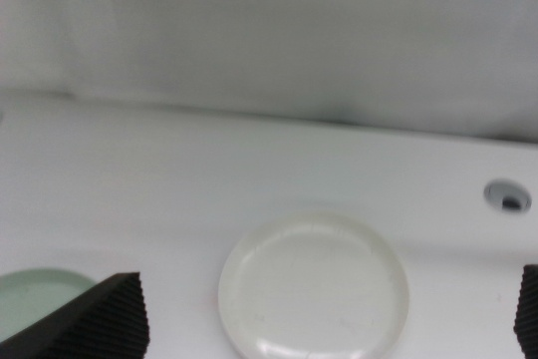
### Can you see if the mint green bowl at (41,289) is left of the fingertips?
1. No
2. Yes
2.

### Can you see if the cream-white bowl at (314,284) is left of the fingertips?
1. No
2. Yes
2.

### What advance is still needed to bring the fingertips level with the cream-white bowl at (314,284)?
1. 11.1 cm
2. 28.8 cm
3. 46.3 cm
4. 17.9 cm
2.

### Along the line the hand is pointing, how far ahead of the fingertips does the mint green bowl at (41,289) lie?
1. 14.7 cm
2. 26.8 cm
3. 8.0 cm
2.

